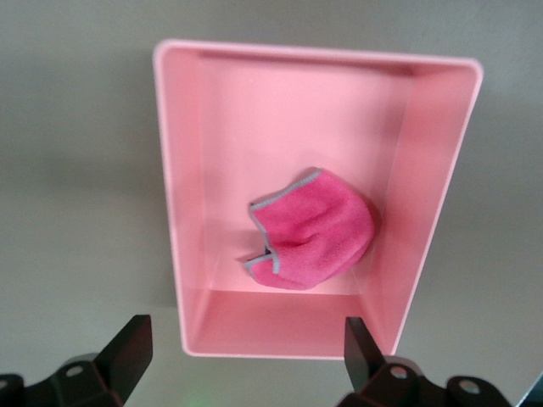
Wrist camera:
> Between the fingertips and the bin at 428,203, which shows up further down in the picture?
The fingertips.
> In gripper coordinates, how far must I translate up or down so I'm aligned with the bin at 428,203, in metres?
Up: 0.043 metres.
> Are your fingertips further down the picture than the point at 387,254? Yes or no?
Yes.
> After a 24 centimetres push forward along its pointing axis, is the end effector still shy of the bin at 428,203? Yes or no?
No.
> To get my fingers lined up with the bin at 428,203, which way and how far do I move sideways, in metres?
Right: 0.160 metres.
